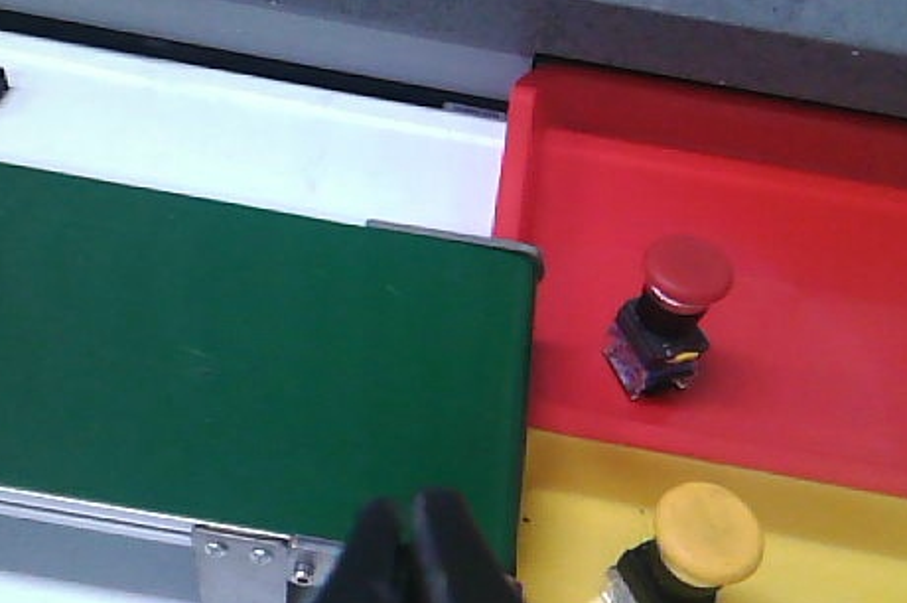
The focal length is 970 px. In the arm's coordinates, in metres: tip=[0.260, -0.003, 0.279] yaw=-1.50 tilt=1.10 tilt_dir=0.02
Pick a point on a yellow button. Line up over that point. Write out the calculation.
Yellow button: pixel (710, 540)
Where the gripper would land: below the picture
Gap right in the picture ≈ 0.118 m
Gap up in the picture ≈ 0.110 m
Picture right, in the arm's axes = (cos(yaw), sin(yaw)) = (cos(-1.50), sin(-1.50)) = (0.071, -0.997)
Picture up, in the arm's axes = (-sin(yaw), cos(yaw)) = (0.997, 0.071)
Move = gap right × picture right + gap up × picture up = 0.118 × (0.071, -0.997) + 0.110 × (0.997, 0.071) = (0.118, -0.110) m
New position = tip + move = (0.260, -0.003) + (0.118, -0.110) = (0.378, -0.113) m
Distance to move = √(0.118² + (-0.110)²) = 0.161 m
Lined up before moving (within 0.02 m)? 0.161 ≥ 0.02, so no
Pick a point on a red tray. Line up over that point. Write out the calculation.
Red tray: pixel (872, 363)
Where the gripper would land: below the picture
Gap right in the picture ≈ 0.252 m
Gap up in the picture ≈ 0.252 m
Picture right, in the arm's axes = (cos(yaw), sin(yaw)) = (cos(-1.50), sin(-1.50)) = (0.071, -0.997)
Picture up, in the arm's axes = (-sin(yaw), cos(yaw)) = (0.997, 0.071)
Move = gap right × picture right + gap up × picture up = 0.252 × (0.071, -0.997) + 0.252 × (0.997, 0.071) = (0.269, -0.233) m
New position = tip + move = (0.260, -0.003) + (0.269, -0.233) = (0.529, -0.236) m
Distance to move = √(0.269² + (-0.233)²) = 0.356 m
Lined up before moving (within 0.02 m)? 0.356 ≥ 0.02, so no
